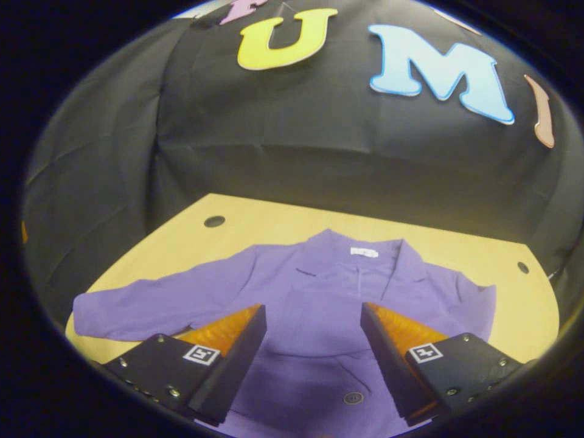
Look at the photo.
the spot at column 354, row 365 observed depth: 0.141 m
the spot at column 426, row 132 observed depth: 0.298 m
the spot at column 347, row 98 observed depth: 0.333 m
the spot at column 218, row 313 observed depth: 0.223 m
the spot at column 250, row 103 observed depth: 0.416 m
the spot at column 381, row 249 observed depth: 0.337 m
